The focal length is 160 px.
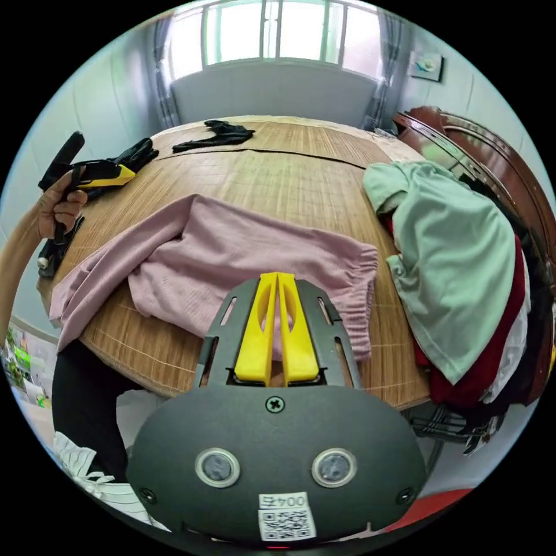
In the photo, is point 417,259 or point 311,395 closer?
point 311,395

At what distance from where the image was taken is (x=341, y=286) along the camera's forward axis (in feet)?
0.788

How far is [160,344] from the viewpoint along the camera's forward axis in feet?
0.667

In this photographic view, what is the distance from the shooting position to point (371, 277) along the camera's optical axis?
0.764 feet

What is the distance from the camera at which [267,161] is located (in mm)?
463

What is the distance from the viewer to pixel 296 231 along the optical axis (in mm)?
279

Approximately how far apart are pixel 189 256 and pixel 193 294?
6.7 centimetres

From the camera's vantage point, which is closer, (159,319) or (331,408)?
(331,408)

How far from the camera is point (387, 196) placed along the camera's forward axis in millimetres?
296

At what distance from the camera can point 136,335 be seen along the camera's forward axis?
8.09 inches

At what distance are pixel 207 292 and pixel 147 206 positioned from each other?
1.280 ft

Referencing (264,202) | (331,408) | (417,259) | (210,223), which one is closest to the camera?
(331,408)

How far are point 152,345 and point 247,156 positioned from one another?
62.3cm

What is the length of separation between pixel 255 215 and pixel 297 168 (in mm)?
307

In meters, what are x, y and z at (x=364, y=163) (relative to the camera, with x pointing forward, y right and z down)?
(0.523, 0.371, -0.498)

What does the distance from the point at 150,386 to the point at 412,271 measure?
18.26 inches

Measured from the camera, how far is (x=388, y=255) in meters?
0.304

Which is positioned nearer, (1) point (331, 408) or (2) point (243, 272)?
(1) point (331, 408)

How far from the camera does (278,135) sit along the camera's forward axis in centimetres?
61.7

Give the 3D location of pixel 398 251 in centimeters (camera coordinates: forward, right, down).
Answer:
(31.1, 28.4, -6.6)

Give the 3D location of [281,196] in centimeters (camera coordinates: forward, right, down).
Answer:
(37.2, 1.0, -20.9)

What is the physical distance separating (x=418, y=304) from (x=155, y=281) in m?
0.446

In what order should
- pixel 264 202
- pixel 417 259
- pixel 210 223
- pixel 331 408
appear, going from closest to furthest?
1. pixel 331 408
2. pixel 417 259
3. pixel 210 223
4. pixel 264 202
